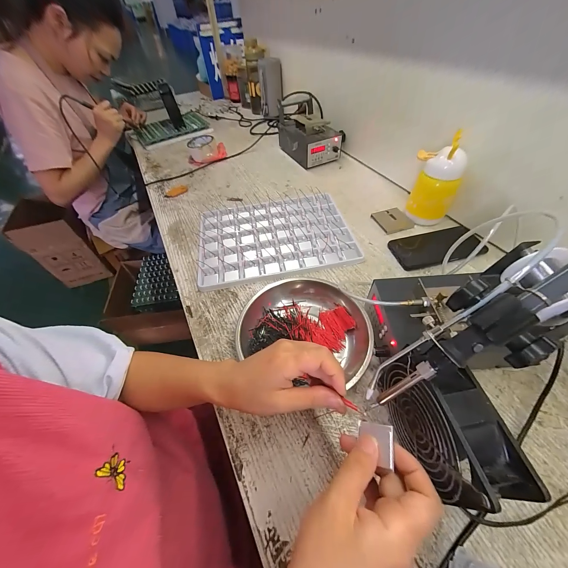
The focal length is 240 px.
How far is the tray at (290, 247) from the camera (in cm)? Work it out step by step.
Edges: (196, 281), (360, 249)
Actual span ≈ 35.2 cm
Span in the image = √((360 - 196)² + (281 - 249)²) = 167 px
Distance from the camera = focal length × actual span / span in the image = 240 × 35.2 / 167 = 50.6 cm
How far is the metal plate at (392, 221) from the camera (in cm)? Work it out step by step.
Edges: (370, 216), (414, 225)
Actual span ≈ 9.8 cm
Span in the image = √((414 - 370)² + (225 - 216)²) = 45 px
Distance from the camera = focal length × actual span / span in the image = 240 × 9.8 / 45 = 52.3 cm
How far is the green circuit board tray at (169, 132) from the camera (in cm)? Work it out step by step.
Edges: (131, 140), (205, 118)
Actual span ≈ 28.6 cm
Span in the image = √((205 - 131)² + (140 - 118)²) = 77 px
Distance from the camera = focal length × actual span / span in the image = 240 × 28.6 / 77 = 89.1 cm
